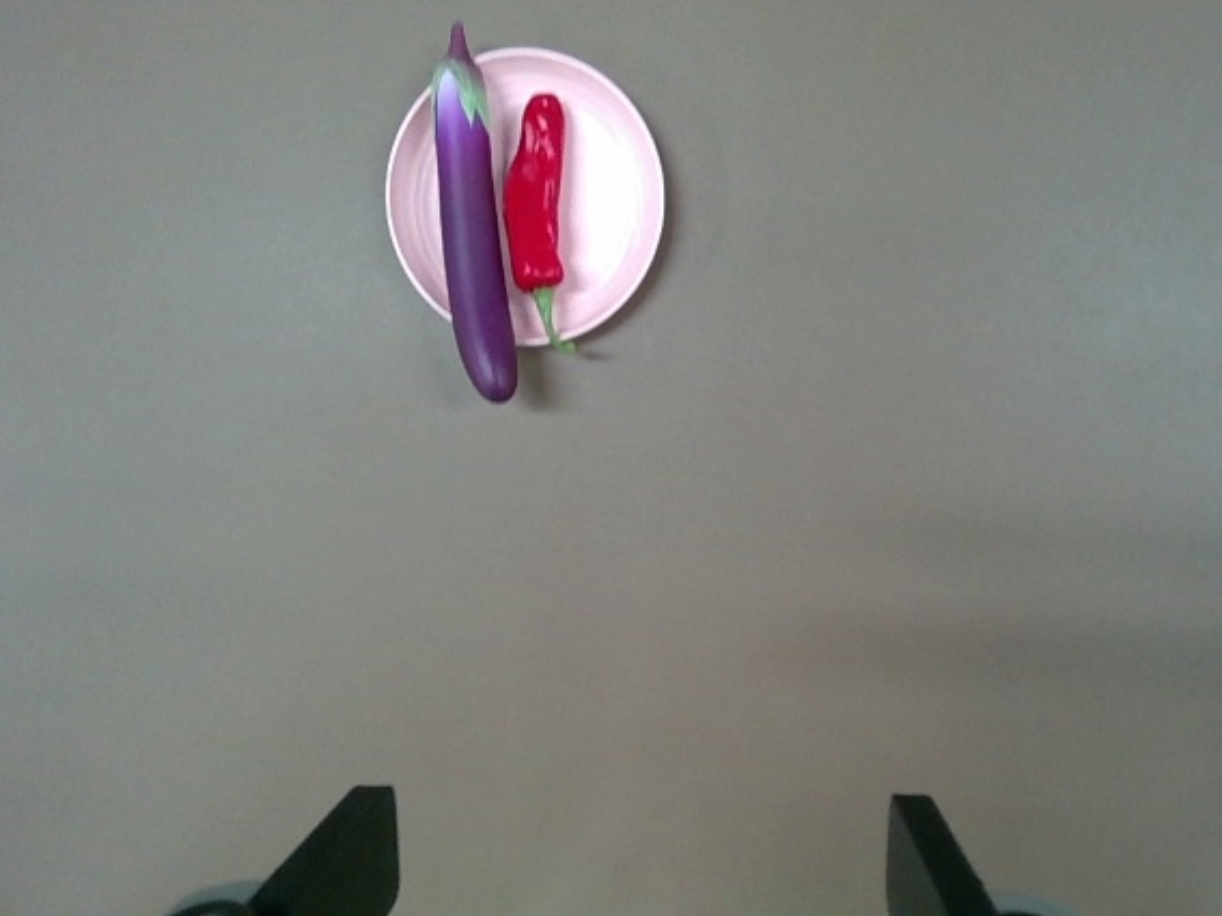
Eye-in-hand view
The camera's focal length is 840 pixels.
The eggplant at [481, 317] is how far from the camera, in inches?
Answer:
Around 22.0 in.
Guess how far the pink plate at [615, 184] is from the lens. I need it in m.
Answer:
Depth: 0.593 m.
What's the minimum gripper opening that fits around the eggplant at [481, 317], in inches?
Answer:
About 1.4 in.
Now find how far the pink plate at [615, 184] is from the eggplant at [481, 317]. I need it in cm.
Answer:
About 13.9 cm.
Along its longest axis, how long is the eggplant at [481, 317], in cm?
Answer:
23.3 cm.
